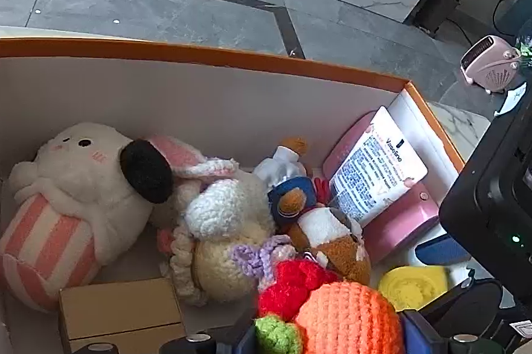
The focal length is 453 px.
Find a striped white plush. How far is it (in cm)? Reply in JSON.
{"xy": [80, 195], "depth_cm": 18.8}
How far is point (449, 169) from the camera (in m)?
0.305
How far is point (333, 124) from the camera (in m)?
0.318
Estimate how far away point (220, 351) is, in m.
0.103
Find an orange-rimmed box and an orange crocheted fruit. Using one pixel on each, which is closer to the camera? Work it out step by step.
Orange-rimmed box: at (189, 50), depth ≈ 21.9 cm
Orange crocheted fruit: at (349, 340), depth ≈ 12.8 cm
Depths: 12.8 < 21.9
Answer: orange crocheted fruit
